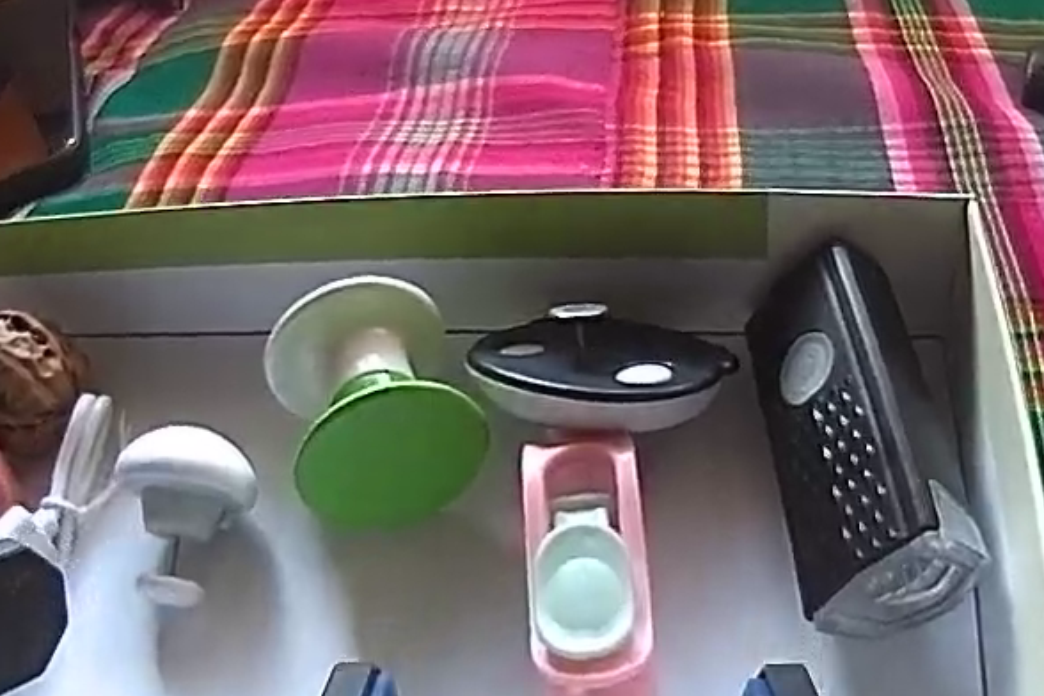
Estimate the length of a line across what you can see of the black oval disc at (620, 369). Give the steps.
True size ≈ 4.6 cm
Opposite edges: (469, 369), (737, 369)
Size in the image = 737 − 469 = 268 px
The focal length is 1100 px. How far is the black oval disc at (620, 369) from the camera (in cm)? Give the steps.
Depth = focal length × true size / size in the image = 1100 × 4.6 / 268 = 18.9 cm
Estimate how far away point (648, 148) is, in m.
0.262
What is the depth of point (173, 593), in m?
0.181
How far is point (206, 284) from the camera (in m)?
0.222
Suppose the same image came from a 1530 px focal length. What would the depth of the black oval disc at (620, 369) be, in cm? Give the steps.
Depth = focal length × true size / size in the image = 1530 × 4.6 / 268 = 26.3 cm
